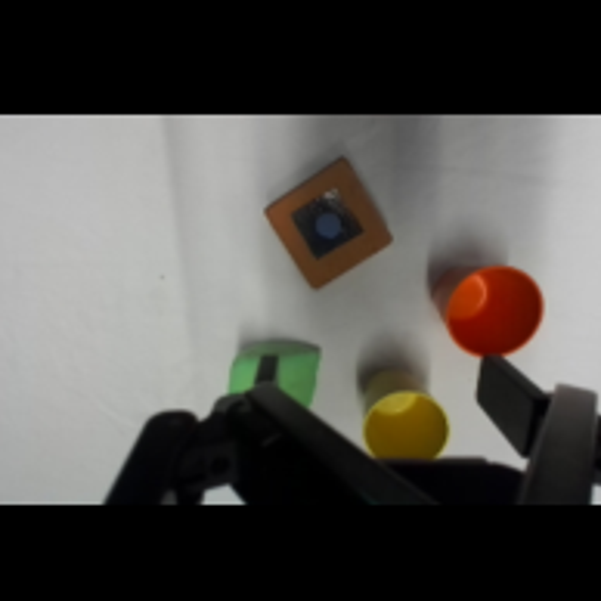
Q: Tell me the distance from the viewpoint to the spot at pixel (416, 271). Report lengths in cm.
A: about 39.2 cm
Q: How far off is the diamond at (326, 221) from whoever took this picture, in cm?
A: about 35.2 cm
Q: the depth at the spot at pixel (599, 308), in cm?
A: about 38.9 cm
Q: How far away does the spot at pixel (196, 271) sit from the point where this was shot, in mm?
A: about 405 mm
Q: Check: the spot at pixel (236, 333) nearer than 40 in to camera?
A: yes
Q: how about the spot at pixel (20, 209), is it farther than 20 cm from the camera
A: yes
